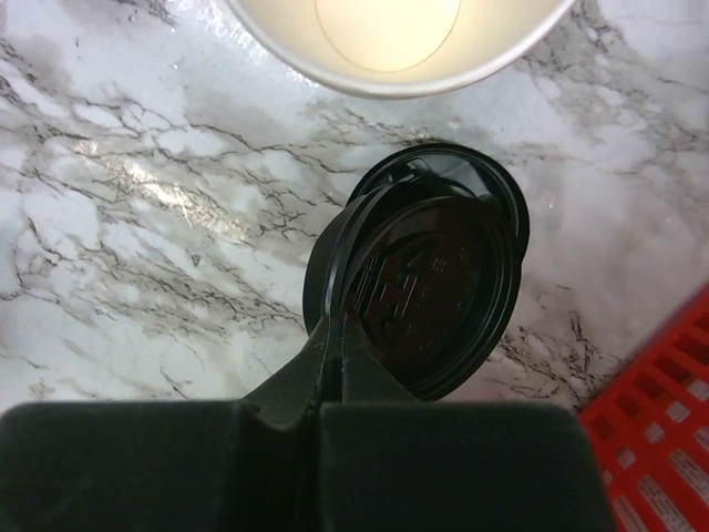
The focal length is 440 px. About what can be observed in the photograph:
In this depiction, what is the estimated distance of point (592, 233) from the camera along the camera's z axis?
9.07 inches

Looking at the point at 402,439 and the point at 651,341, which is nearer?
the point at 402,439

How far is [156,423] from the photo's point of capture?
0.03 meters

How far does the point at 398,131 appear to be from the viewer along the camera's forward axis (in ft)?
0.71

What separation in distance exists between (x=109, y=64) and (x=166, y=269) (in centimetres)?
10.7

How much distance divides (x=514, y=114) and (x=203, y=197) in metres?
0.17

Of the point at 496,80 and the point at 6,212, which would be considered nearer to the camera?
the point at 496,80

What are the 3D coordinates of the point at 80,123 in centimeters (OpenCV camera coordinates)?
(-14.2, -7.4, 22.0)

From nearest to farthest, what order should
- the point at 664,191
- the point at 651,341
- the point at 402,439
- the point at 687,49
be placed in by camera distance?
the point at 402,439 < the point at 687,49 < the point at 664,191 < the point at 651,341

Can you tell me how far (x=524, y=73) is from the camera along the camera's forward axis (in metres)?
0.21

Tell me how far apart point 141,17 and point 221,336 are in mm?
169

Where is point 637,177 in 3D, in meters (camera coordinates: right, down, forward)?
(0.144, -0.046, 0.221)

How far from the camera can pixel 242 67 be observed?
20.9 cm

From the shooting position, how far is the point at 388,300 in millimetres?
174

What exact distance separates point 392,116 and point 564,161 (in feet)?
0.29

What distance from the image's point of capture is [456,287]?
0.19 meters

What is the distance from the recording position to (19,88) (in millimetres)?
215

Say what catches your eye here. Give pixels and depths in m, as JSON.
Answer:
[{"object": "round black plastic lid", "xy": [438, 283], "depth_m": 0.181}, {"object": "white marble table", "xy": [134, 222], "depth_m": 0.236}]
